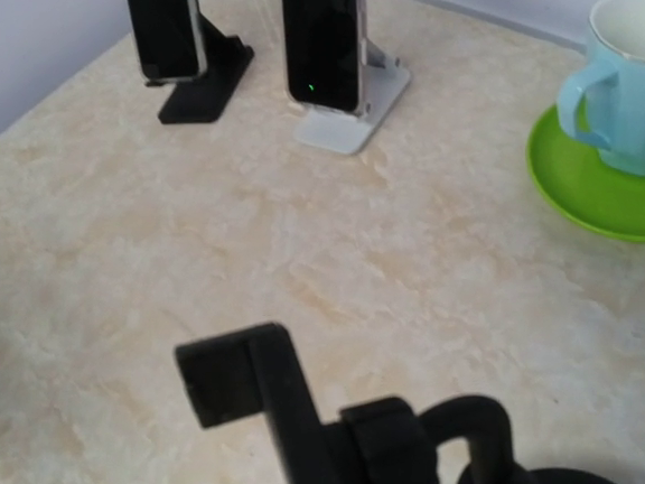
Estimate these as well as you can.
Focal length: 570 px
Prompt: Does the spot at column 385, row 117 appear deeper in the image than the spot at column 305, row 474?
Response: Yes

Prompt: What's the distance to the spot at column 311, row 317 from the camera position (cm)?
Response: 38.3 cm

Prompt: which one closer to camera, the spot at column 367, row 440 or the spot at column 438, row 135?
Response: The spot at column 367, row 440

Prompt: I want the one farther from the camera, the spot at column 207, row 5 or the spot at column 228, row 287.
Response: The spot at column 207, row 5

Prompt: How long would a straight line from the spot at column 385, row 117 to the spot at column 367, row 440 be (cm)?
Response: 41.7 cm

Prompt: Work out how far the spot at column 305, row 474 is from the spot at column 438, row 135. In cm, please.
Response: 39.8 cm

